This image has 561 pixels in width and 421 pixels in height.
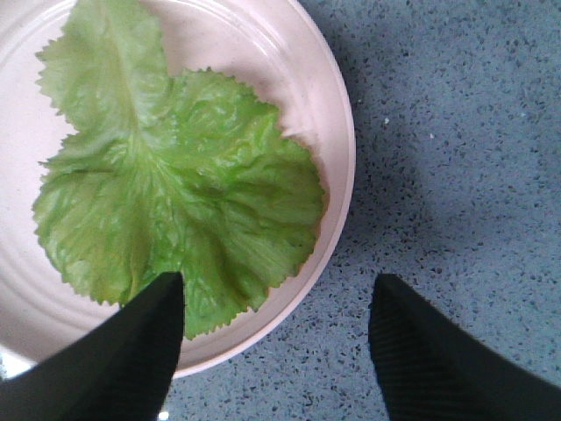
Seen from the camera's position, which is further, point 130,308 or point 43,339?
point 43,339

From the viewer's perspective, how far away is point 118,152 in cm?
19.5

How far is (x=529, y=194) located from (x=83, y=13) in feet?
0.75

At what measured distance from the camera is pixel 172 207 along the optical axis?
19.7 cm

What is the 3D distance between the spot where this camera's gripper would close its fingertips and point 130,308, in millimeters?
42

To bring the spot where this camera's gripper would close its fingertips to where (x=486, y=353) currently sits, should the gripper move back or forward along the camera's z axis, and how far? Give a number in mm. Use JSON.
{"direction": "back", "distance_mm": 40}

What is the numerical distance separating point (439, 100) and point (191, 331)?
16.4 cm

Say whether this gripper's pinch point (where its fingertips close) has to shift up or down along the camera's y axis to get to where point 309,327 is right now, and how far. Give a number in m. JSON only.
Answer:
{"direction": "down", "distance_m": 0.035}

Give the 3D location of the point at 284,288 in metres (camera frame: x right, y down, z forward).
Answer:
(0.002, 0.042, 0.199)

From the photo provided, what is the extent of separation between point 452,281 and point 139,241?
15.2 centimetres

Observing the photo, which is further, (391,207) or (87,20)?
(391,207)

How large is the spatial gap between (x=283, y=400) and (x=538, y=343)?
0.13 metres

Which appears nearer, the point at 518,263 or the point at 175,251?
the point at 175,251

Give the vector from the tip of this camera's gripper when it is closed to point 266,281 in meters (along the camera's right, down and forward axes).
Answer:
(-0.006, 0.008, 0.074)

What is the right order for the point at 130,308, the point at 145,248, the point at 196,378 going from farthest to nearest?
the point at 196,378
the point at 145,248
the point at 130,308

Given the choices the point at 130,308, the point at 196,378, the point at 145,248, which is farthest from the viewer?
the point at 196,378

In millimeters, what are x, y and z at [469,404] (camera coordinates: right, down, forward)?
(28, 31, 65)

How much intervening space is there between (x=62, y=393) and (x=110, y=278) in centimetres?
12.9

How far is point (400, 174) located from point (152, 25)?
5.32 inches

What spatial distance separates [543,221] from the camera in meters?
0.22

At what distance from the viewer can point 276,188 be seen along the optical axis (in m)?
0.20

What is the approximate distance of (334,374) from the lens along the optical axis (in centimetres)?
21.5

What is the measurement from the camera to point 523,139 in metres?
0.22

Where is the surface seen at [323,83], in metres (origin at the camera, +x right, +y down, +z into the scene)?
(0.019, -0.050, 0.192)

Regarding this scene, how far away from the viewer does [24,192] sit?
0.675 feet

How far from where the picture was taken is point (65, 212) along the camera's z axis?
0.616 feet

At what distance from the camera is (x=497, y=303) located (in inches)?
8.61
